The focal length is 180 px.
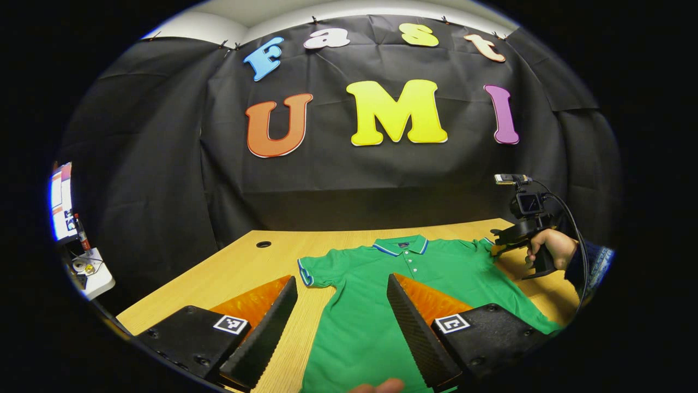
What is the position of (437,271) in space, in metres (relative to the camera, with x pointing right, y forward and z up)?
(0.210, 0.344, -0.193)

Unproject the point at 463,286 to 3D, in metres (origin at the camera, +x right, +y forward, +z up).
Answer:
(0.244, 0.267, -0.208)

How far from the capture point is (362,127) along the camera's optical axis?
575 millimetres

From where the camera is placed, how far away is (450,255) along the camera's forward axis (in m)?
0.40

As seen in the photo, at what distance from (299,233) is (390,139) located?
52.2cm

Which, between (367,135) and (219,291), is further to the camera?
(367,135)

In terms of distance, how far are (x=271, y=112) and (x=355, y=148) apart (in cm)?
41.4

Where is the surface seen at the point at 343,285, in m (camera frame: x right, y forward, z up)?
(-0.010, 0.331, -0.207)

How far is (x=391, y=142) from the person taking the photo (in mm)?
571

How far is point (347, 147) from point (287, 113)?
31.0cm

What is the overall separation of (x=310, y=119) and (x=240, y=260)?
24.13 inches

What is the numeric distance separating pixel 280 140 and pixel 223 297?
0.63m

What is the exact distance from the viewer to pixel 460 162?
1.752 feet

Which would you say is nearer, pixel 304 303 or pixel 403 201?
pixel 304 303

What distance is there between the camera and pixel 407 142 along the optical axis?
1.840 feet

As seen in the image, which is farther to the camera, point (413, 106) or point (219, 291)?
point (413, 106)

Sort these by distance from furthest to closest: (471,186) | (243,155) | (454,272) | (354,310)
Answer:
(243,155), (471,186), (454,272), (354,310)

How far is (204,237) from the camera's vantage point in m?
0.61

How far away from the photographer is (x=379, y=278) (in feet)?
1.17

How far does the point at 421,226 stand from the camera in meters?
0.63

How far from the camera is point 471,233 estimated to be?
0.50 metres

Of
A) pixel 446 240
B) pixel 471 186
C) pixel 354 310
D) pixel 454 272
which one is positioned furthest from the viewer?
pixel 471 186

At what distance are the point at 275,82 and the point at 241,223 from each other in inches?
30.04
